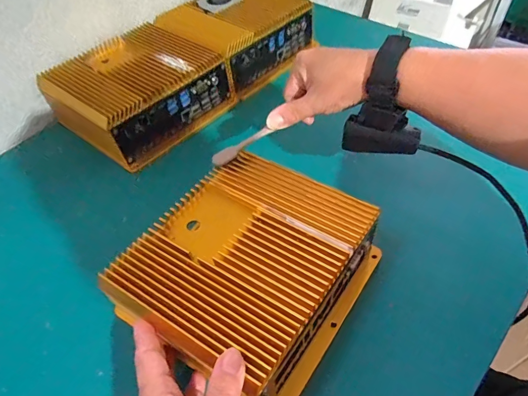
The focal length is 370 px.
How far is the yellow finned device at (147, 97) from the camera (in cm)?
48.4
